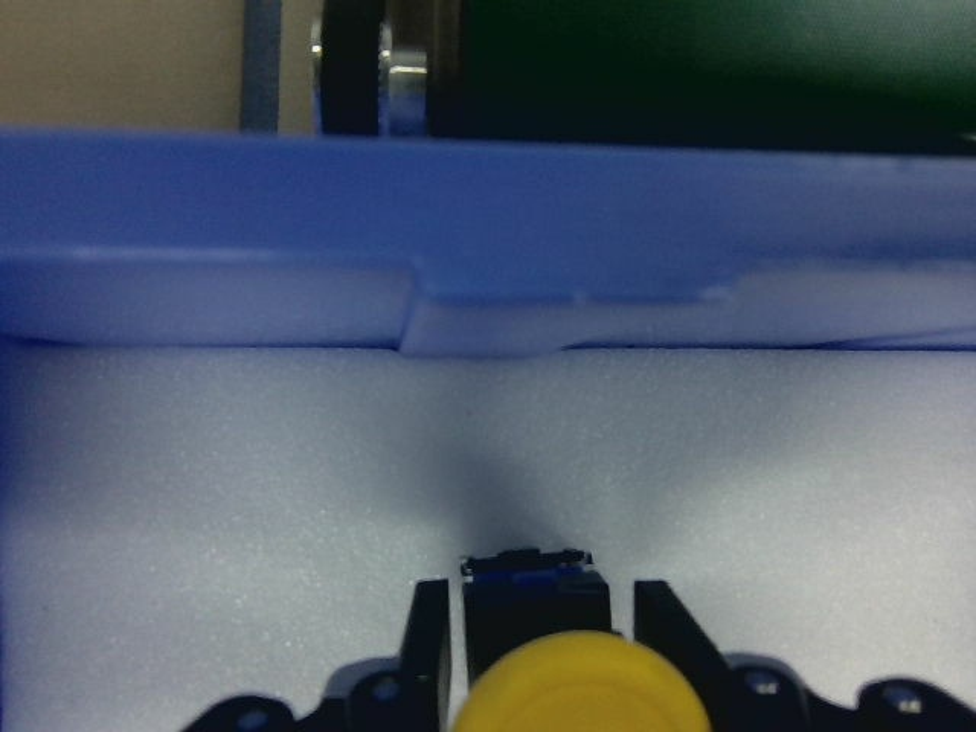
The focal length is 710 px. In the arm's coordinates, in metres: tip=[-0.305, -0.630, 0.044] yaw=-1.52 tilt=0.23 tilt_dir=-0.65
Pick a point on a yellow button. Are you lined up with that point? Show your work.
Yellow button: pixel (581, 679)
Going straight down, the gripper lands at: (543, 621)
Offset right in the picture ≈ -0.004 m
Offset up in the picture ≈ 0.005 m, ignoring height (the point only appears below the landing spot because of the viewpoint)
Picture right, in the arm's axes = (cos(yaw), sin(yaw)) = (cos(-1.52), sin(-1.52)) = (0.051, -0.999)
Picture up, in the arm's axes = (-sin(yaw), cos(yaw)) = (0.999, 0.051)
Move = offset right × picture right + offset up × picture up = -0.004 × (0.051, -0.999) + 0.005 × (0.999, 0.051) = (0.005, 0.004) m
Goal = tip + move = (-0.305, -0.630) + (0.005, 0.004) = (-0.300, -0.626) m
Distance to move = √(0.005² + 0.004²) = 0.006 m
Lined up (within 0.02 m)? 0.006 < 0.02, so yes
